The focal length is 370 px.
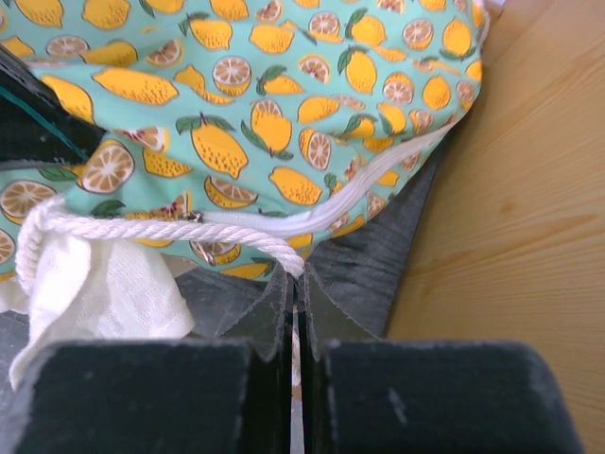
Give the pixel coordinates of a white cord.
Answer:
[189, 230]

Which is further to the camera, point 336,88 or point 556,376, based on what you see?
point 336,88

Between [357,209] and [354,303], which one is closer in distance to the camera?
[357,209]

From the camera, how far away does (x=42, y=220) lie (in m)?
0.120

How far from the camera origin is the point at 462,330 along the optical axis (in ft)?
0.598

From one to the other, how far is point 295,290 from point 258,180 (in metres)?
0.046

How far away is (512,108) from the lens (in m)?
0.222

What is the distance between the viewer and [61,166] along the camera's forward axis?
131 mm

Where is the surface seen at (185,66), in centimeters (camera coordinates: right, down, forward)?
(-6.0, -8.5, 19.3)

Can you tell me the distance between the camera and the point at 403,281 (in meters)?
0.284

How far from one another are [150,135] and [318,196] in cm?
6.8

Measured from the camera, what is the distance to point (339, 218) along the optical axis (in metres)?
0.169

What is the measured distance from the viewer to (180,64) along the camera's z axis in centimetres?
19.3

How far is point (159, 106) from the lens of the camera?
12.7 cm

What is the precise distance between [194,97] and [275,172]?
41 millimetres

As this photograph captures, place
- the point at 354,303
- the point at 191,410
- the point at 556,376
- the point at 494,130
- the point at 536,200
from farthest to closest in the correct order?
the point at 354,303
the point at 494,130
the point at 536,200
the point at 556,376
the point at 191,410

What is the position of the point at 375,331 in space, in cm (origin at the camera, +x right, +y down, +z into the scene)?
(5.4, 7.5, 26.6)

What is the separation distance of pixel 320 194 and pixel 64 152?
9.7 cm
